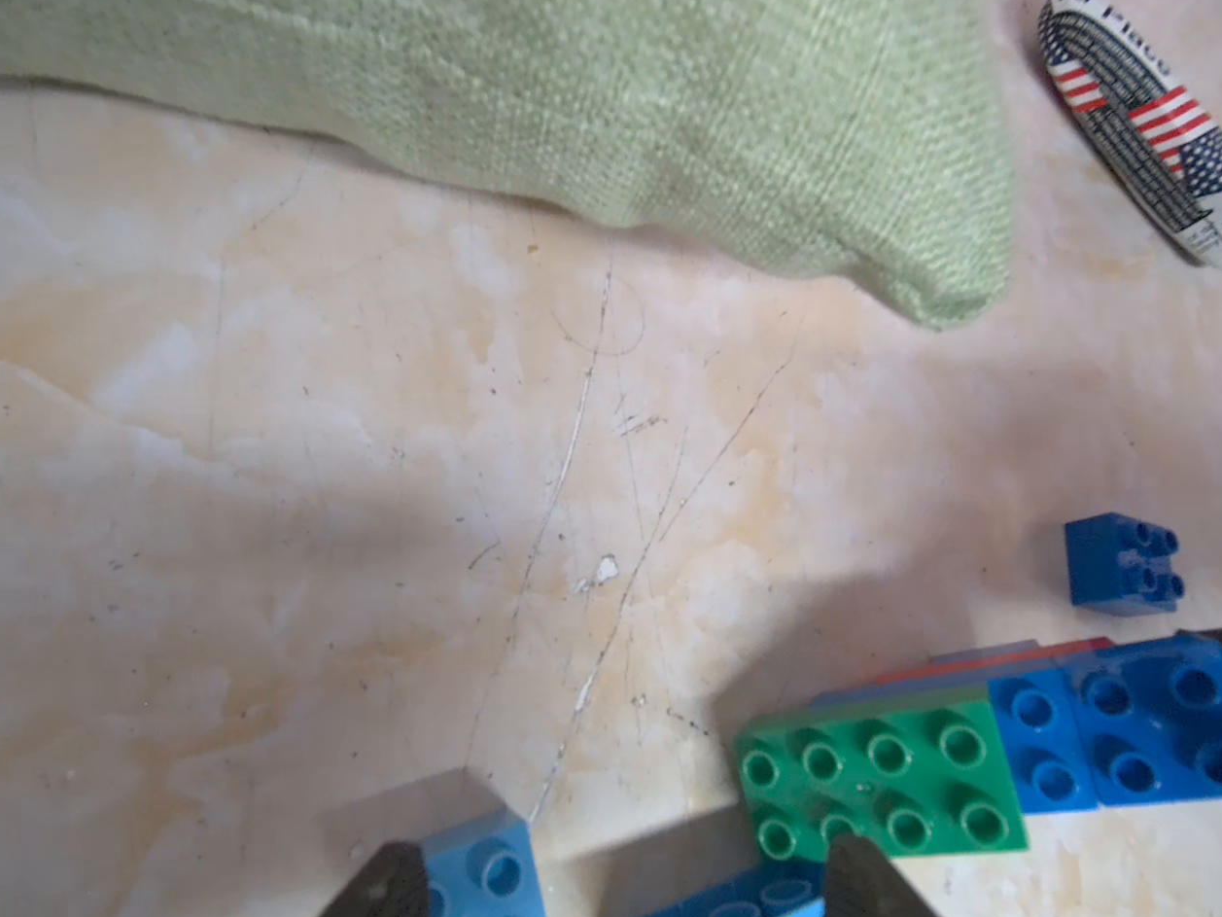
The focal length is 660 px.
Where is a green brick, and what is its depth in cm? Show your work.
Location: (894, 766)
Opposite edges: (744, 792), (1009, 766)
Size in the image = √((1009 - 744)² + (792 - 766)²) = 266 px
Real size ≈ 6.2 cm
Depth = focal length × real size / size in the image = 660 × 6.2 / 266 = 15.4 cm
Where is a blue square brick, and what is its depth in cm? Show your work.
Location: (1121, 551)
Opposite edges: (1068, 569), (1169, 560)
Size in the image = √((1169 - 1068)² + (569 - 560)²) = 101 px
Real size ≈ 3.7 cm
Depth = focal length × real size / size in the image = 660 × 3.7 / 101 = 24.2 cm
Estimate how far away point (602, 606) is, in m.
0.183
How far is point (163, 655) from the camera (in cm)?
14.3
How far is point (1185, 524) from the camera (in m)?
0.291
